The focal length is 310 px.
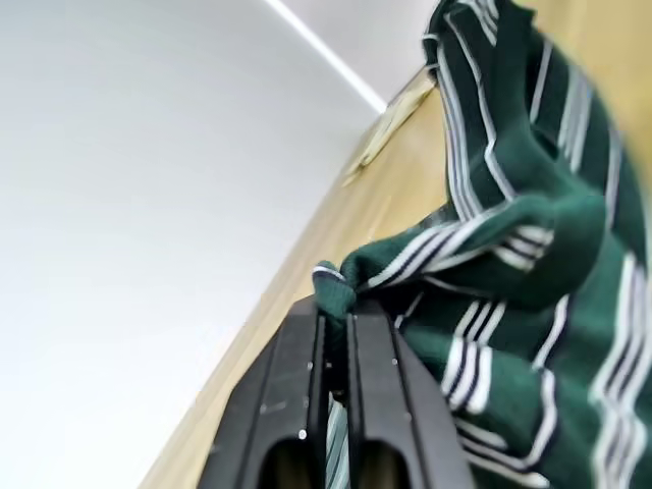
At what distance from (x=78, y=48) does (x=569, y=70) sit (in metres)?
0.858

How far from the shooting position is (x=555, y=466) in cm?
6.3

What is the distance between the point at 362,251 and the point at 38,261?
0.639 metres

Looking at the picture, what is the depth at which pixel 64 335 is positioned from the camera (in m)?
0.497

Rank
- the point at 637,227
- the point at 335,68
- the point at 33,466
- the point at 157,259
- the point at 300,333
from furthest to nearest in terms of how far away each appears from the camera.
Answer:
the point at 335,68, the point at 157,259, the point at 33,466, the point at 637,227, the point at 300,333

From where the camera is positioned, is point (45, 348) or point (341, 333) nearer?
point (341, 333)

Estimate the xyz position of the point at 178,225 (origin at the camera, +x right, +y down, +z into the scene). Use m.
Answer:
(-0.314, -0.078, 0.646)

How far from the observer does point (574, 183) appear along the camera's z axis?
8.9 cm

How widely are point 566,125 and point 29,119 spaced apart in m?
0.771

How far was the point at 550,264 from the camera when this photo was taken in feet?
0.254

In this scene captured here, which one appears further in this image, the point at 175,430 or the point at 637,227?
the point at 175,430

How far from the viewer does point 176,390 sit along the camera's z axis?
1.881 feet

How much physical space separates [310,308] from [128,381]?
60.4cm

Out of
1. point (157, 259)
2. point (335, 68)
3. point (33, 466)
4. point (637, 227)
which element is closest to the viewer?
point (637, 227)

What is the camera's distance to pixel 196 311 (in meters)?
0.622

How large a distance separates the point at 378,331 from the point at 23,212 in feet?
2.241

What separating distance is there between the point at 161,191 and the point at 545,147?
0.690 meters

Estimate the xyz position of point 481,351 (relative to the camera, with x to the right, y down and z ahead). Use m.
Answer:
(0.035, 0.020, 0.071)

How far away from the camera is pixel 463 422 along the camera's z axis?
0.215ft

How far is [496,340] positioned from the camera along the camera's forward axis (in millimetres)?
82

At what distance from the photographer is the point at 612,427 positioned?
0.220ft

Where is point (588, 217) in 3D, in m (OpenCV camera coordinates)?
(0.065, -0.011, 0.078)

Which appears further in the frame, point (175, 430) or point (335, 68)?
point (335, 68)
